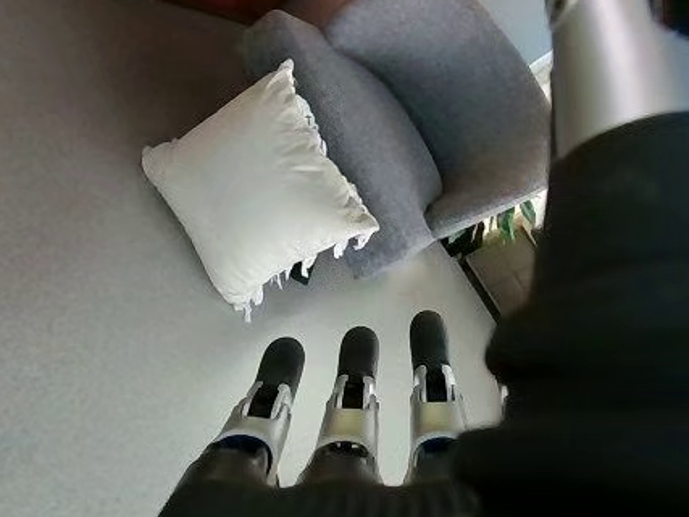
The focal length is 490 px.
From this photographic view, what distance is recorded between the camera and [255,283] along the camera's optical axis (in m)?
1.088

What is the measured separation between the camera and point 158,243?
3.451ft

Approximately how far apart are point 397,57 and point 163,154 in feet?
2.444

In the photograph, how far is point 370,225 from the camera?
3.223ft

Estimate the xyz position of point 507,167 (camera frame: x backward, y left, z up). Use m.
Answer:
(-1.279, -0.440, 0.246)

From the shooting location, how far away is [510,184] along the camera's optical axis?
3.813ft

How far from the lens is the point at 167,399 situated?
2.994 ft

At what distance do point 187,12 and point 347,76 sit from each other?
672 millimetres

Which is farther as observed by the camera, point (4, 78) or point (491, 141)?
point (491, 141)

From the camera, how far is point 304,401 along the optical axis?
116.7 centimetres

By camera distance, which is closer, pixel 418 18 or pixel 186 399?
pixel 186 399

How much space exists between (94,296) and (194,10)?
1094 mm

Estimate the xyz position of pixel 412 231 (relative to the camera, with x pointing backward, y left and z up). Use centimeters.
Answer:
(-107.2, -15.1, 5.9)

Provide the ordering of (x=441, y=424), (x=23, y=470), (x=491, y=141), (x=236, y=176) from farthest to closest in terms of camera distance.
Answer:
(x=491, y=141) → (x=236, y=176) → (x=23, y=470) → (x=441, y=424)

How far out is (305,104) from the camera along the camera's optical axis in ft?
3.306

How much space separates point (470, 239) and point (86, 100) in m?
1.856

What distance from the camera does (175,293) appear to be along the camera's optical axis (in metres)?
1.024

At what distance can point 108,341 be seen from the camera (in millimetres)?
882

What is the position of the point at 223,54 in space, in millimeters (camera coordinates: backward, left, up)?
(-1587, 388, 662)

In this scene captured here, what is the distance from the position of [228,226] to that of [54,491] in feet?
1.641

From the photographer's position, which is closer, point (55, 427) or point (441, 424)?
point (441, 424)

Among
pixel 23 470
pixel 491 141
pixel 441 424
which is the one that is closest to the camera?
pixel 441 424

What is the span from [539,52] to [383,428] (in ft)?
4.190
